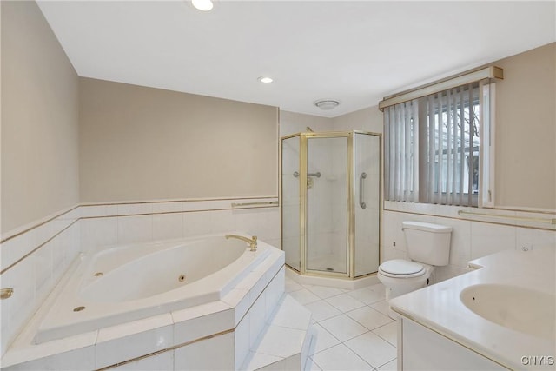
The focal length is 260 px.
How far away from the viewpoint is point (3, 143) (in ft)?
3.42

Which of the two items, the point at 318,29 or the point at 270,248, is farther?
the point at 270,248

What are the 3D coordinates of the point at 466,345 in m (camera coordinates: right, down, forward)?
(0.56, 0.48, 0.77)

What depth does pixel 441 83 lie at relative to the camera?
231 centimetres

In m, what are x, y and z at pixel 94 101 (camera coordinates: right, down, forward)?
(-1.66, -0.76, 2.35)

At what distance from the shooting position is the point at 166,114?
2.67 metres

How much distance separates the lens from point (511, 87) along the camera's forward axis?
1.95 metres

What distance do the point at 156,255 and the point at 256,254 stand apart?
2.99ft

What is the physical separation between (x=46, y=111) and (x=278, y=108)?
7.71 ft

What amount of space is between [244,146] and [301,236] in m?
1.29

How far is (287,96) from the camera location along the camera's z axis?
2906 millimetres

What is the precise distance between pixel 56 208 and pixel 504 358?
224 centimetres

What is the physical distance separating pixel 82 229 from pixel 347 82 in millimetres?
2791

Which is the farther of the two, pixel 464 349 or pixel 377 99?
pixel 377 99

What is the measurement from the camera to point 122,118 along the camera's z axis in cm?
247

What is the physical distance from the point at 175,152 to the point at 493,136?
283 centimetres

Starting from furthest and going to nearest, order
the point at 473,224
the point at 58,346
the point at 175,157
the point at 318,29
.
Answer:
1. the point at 175,157
2. the point at 473,224
3. the point at 318,29
4. the point at 58,346

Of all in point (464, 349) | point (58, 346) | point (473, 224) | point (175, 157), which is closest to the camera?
point (464, 349)

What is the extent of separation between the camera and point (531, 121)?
184cm

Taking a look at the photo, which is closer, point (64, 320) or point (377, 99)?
point (64, 320)

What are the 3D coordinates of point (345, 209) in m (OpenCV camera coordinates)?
(0.79, 0.28, 3.04)

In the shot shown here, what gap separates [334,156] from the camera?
3.12 meters

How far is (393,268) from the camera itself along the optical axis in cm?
231
